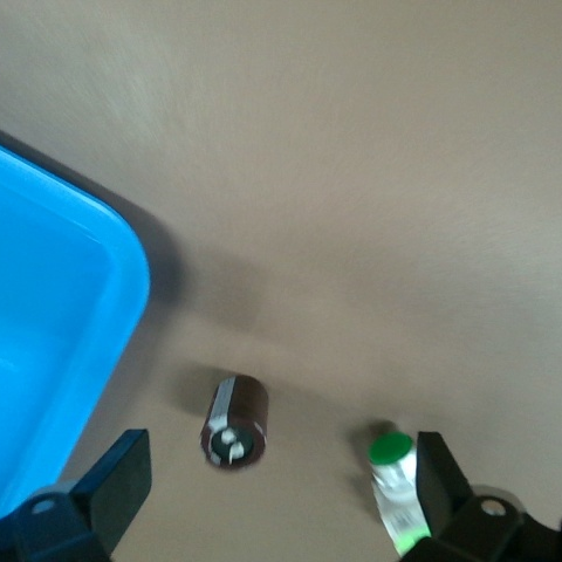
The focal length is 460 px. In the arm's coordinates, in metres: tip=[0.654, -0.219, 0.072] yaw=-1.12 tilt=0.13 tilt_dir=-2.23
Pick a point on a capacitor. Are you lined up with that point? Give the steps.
Capacitor: at (233, 433)
Going straight down, the gripper lands at: (283, 373)
Offset right in the picture ≈ -0.022 m
Offset up in the picture ≈ -0.009 m
Picture right, in the arm's axes = (cos(yaw), sin(yaw)) = (cos(-1.12), sin(-1.12)) = (0.436, -0.900)
Picture up, in the arm's axes = (-sin(yaw), cos(yaw)) = (0.900, 0.436)
Move = offset right × picture right + offset up × picture up = -0.022 × (0.436, -0.900) + (-0.009) × (0.900, 0.436) = (-0.018, 0.016) m
Goal = tip + move = (0.654, -0.219) + (-0.018, 0.016) = (0.636, -0.203) m
Length of the move = √((-0.018)² + 0.016²) = 0.024 m
Lined up (within 0.02 m)? 0.024 ≥ 0.02, so no
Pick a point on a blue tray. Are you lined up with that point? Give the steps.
Blue tray: at (41, 272)
Going straight down, the gripper lands at: (283, 373)
Offset right in the picture ≈ -0.117 m
Offset up in the picture ≈ 0.059 m
Picture right, in the arm's axes = (cos(yaw), sin(yaw)) = (cos(-1.12), sin(-1.12)) = (0.436, -0.900)
Picture up, in the arm's axes = (-sin(yaw), cos(yaw)) = (0.900, 0.436)
Move = offset right × picture right + offset up × picture up = -0.117 × (0.436, -0.900) + 0.059 × (0.900, 0.436) = (0.002, 0.131) m
Goal = tip + move = (0.654, -0.219) + (0.002, 0.131) = (0.656, -0.088) m
Length of the move = √(0.002² + 0.131²) = 0.131 m
Lined up (within 0.02 m)? 0.131 ≥ 0.02, so no
